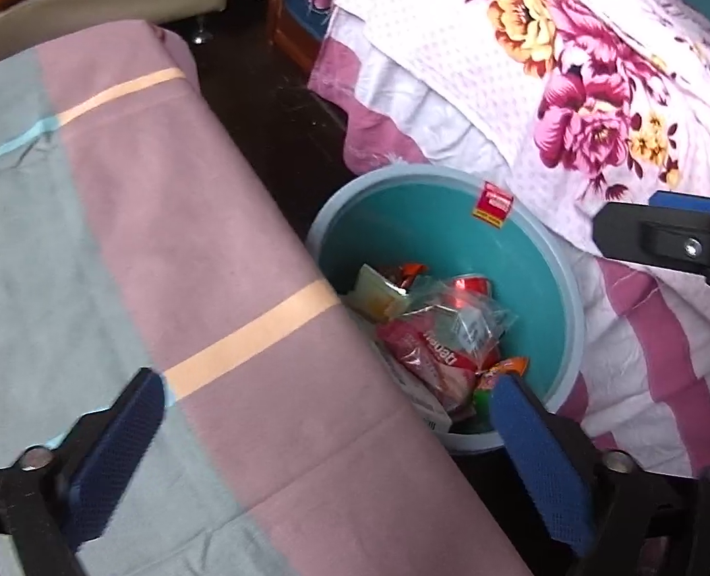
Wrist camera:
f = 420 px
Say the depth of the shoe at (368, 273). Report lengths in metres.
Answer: Not found
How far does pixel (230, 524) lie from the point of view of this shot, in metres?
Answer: 0.153 metres
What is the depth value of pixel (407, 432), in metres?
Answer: 0.190 metres
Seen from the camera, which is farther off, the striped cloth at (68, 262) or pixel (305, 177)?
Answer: Pixel (305, 177)
